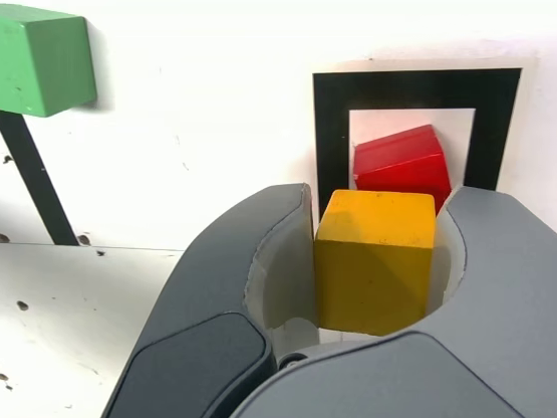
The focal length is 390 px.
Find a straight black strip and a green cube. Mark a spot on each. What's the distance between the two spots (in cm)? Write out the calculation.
Straight black strip: at (11, 123), depth ≈ 22.9 cm
Green cube: at (42, 76), depth ≈ 17.4 cm
Gap in the image plane ≈ 5.6 cm
Depth gap = 22.9 - 17.4 = 5.5 cm
Straight-line distance = √(gap in the image plane² + depth gap²) = √(5.6² + 5.5²) = 7.8 cm
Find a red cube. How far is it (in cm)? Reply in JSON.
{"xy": [403, 162], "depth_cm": 17.0}
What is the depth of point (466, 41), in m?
0.177
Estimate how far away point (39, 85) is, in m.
0.173
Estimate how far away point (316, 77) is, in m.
0.194
